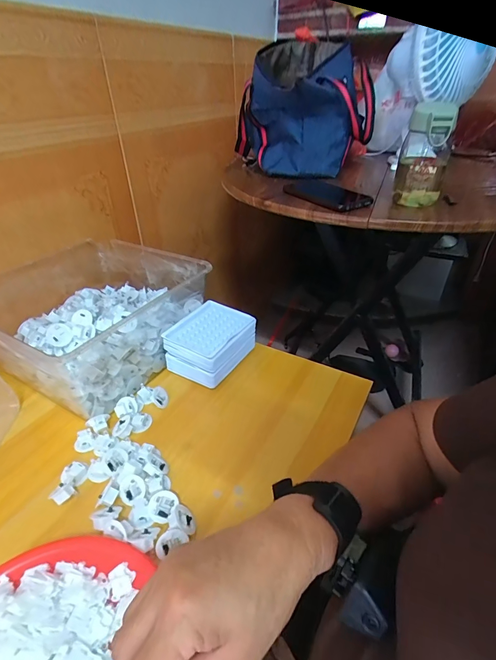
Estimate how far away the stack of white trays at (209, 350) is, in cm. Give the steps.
Edge pixels: (175, 374), (238, 310)
Real span ≈ 15.2 cm
Span in the image = sqrt((238 - 175)^2 + (374 - 310)^2) = 90 px
Focal length ≈ 350 px
Distance from the camera = focal length * real span / span in the image = 350 * 15.2 / 90 = 59.1 cm
